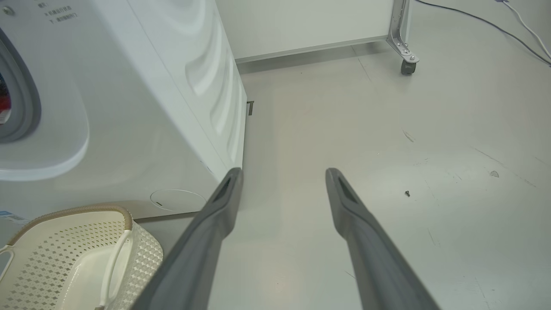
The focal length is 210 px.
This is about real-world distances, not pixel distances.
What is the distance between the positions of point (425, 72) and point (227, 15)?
0.742m

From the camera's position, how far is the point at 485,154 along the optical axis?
1.589 feet

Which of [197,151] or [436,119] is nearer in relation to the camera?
[197,151]

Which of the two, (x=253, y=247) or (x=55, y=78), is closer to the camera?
(x=55, y=78)

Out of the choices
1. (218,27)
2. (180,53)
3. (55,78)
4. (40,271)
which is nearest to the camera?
(55,78)

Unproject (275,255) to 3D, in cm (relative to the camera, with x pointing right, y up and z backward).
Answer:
(1.2, -18.3, -44.4)

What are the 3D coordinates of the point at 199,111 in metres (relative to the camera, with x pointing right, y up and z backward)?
(-0.124, 0.103, -0.372)

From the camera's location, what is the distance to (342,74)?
81.1 cm

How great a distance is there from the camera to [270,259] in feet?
1.445

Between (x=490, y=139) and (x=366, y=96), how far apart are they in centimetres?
35.8

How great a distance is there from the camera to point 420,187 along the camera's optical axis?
47.4 cm

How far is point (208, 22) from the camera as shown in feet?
1.610

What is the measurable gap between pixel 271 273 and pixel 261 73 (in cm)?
82.5

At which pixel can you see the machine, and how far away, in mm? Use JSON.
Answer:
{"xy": [129, 111], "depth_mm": 273}

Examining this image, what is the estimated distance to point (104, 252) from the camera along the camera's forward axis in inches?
20.15

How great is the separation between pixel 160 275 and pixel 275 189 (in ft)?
1.609

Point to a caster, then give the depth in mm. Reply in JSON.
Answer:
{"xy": [407, 67], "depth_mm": 707}

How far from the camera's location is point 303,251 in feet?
1.435

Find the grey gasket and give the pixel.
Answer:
[25, 99]

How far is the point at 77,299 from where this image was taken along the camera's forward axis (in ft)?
1.496
